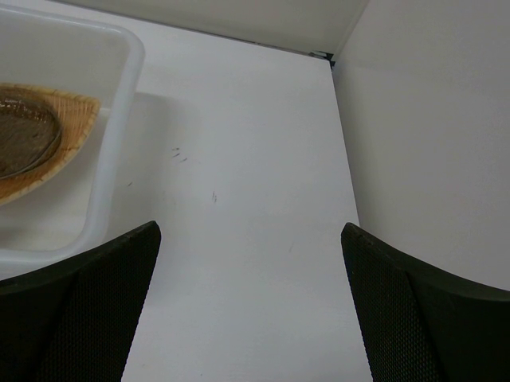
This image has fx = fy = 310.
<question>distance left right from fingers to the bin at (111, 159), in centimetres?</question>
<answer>14.3cm to the left</answer>
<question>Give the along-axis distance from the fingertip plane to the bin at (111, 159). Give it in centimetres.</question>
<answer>13.7cm</answer>
